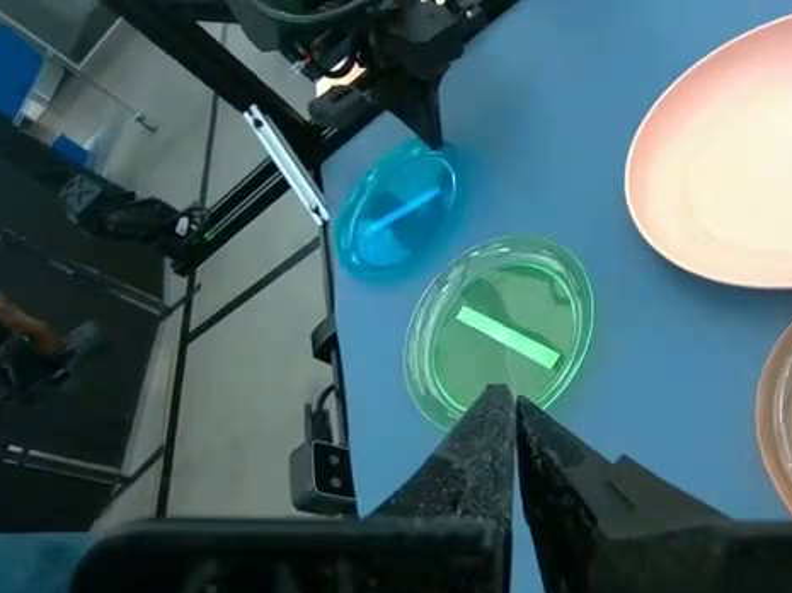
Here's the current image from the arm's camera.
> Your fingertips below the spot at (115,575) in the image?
no
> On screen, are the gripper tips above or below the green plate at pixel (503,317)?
below
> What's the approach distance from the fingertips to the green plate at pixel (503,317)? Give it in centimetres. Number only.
29.0
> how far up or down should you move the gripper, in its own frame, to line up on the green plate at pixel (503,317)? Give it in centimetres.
9.5 down
